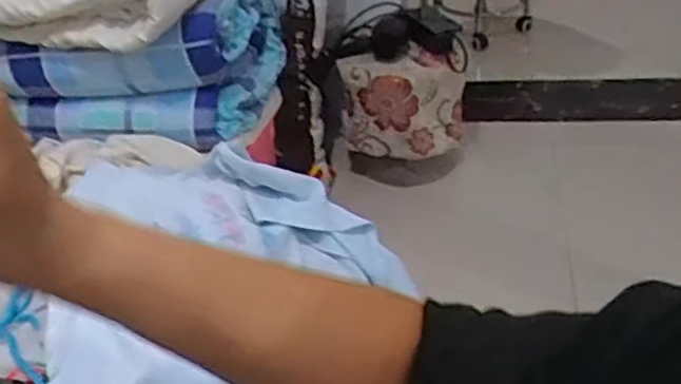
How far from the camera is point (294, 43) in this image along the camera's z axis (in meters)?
1.82

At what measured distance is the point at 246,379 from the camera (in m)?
0.37

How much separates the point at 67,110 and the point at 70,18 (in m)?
0.25

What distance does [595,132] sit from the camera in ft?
7.09

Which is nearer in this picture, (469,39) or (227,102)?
(227,102)

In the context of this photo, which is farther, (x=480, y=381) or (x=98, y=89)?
(x=98, y=89)

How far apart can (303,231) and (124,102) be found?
718 mm

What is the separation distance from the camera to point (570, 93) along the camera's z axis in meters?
2.27

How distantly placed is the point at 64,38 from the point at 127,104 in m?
0.17

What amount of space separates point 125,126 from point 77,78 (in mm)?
126

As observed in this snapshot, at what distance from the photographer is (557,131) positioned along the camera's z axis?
2172 millimetres

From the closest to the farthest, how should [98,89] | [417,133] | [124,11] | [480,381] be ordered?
[480,381], [124,11], [98,89], [417,133]

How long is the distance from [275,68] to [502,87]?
1.00 m

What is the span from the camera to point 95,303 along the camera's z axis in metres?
0.32

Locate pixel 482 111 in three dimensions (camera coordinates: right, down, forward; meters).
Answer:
(0.443, -0.252, 2.233)

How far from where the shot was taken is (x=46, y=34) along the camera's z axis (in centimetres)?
128.3

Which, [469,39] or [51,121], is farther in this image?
[469,39]

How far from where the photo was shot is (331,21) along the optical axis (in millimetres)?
2022

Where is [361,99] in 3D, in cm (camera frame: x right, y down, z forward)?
(5.2, -23.2, 179.6)

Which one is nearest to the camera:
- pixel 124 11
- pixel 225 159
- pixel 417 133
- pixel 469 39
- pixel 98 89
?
pixel 225 159

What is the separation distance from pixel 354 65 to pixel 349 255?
1.02 meters

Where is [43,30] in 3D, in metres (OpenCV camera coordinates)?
(-0.527, -0.287, 1.270)

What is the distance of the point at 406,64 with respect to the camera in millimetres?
1729
